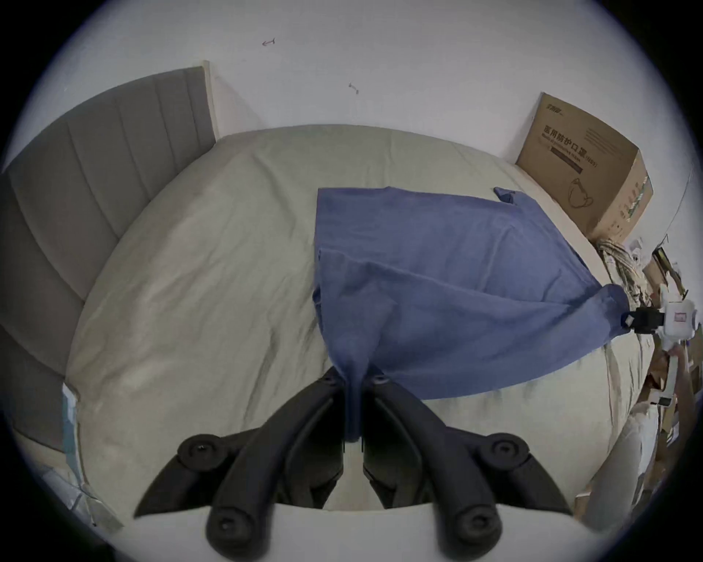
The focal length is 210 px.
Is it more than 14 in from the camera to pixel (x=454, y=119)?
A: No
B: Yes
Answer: B
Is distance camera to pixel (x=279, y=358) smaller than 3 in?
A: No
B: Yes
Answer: A
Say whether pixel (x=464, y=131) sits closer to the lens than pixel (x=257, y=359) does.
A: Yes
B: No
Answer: B
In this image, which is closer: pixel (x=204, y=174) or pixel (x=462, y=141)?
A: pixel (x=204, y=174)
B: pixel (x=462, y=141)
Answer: A
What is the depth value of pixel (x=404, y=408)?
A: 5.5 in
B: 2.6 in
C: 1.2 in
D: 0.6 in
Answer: B
